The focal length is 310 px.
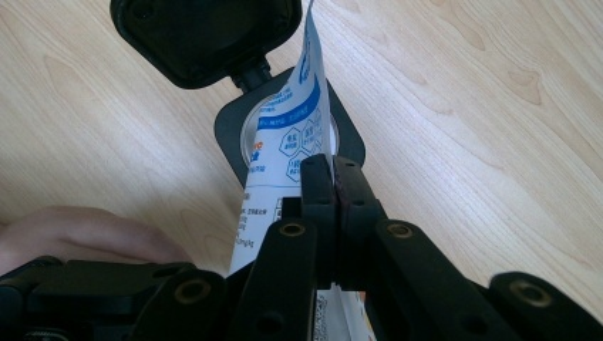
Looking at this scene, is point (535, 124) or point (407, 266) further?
point (535, 124)

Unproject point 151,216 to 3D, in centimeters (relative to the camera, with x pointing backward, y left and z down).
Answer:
(-25.8, 12.5, 3.9)

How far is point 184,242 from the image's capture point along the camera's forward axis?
0.848 feet

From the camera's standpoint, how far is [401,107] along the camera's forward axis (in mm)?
260

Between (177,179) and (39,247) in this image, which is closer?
(39,247)

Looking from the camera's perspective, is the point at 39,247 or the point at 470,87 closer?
the point at 39,247

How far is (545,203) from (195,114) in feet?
1.003

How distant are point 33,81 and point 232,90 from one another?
16.6 centimetres

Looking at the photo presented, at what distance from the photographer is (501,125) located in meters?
0.261

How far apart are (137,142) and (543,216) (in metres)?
0.350

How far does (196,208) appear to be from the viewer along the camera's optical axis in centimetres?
25.9

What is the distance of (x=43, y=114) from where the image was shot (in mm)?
257

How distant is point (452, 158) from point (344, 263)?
0.215 m

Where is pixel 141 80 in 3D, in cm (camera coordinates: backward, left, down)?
(-25.8, 13.4, -7.6)

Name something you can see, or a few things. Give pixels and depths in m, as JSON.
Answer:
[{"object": "black container", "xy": [235, 134], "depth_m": 0.177}]

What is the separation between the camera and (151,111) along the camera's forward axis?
0.258 metres

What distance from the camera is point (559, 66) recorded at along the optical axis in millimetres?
261

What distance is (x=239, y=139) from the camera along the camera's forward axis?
0.582 ft
